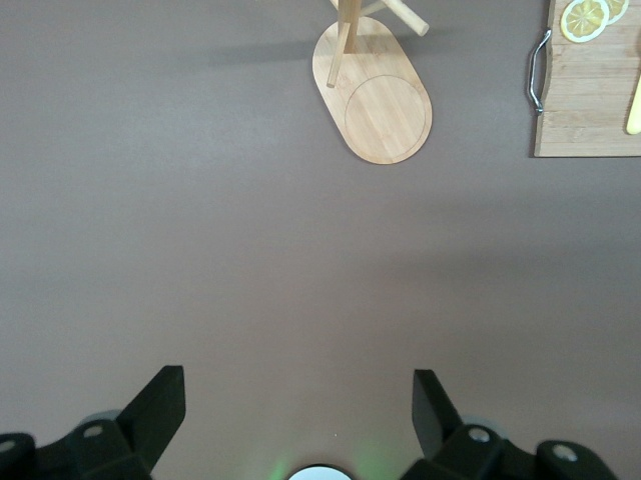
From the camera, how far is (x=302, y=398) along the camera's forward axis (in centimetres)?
69.0

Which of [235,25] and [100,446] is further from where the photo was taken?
[235,25]

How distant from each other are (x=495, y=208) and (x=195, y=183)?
476mm

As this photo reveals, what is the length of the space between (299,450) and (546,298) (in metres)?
0.510

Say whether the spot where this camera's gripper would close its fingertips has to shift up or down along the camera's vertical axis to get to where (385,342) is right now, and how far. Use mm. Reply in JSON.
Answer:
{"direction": "down", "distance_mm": 106}

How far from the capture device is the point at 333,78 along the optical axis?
43.1 cm

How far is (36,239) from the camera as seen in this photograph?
2.108ft

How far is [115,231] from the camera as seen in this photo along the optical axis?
636 millimetres

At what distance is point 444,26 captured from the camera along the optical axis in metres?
0.559

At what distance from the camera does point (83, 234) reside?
0.639 meters

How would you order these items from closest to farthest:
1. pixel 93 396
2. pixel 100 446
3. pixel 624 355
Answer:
pixel 100 446, pixel 624 355, pixel 93 396

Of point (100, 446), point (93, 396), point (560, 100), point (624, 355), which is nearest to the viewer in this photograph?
point (100, 446)

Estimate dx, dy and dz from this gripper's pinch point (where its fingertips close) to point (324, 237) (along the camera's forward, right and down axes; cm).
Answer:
(46.4, 1.1, -7.3)

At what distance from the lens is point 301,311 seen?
0.656m

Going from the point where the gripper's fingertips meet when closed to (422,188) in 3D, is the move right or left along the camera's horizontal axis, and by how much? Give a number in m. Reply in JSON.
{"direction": "right", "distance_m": 0.165}

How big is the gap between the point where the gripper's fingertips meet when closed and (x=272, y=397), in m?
0.574

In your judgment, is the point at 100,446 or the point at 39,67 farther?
the point at 39,67

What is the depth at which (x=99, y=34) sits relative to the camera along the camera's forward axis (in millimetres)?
574

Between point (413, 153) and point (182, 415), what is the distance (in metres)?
0.519

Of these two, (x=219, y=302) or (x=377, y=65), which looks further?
(x=219, y=302)

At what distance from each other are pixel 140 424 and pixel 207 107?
1.829ft

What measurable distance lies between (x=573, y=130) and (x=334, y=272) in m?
0.418

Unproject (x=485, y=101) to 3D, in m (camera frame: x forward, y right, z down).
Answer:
(0.578, 0.242, -0.214)

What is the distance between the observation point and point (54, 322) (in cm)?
67.3

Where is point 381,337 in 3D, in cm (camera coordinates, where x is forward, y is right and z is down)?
(66.1, 9.8, 15.9)

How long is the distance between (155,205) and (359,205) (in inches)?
12.90

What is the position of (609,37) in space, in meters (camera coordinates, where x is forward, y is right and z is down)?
(0.540, 0.400, -0.290)
